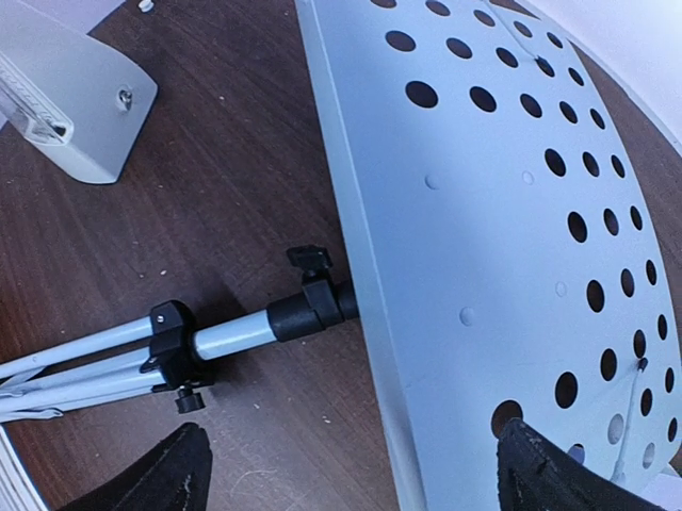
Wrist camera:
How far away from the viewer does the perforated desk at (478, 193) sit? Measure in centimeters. Close to 17.1 cm.
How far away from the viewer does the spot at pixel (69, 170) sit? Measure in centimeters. Close to 25.7 cm.
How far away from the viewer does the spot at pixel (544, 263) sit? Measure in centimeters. Close to 17.2 cm.
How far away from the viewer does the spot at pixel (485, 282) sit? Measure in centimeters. Close to 15.8 cm.
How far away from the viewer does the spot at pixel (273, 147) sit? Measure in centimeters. Close to 26.2 cm.
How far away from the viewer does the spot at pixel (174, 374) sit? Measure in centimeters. Close to 17.9 cm.
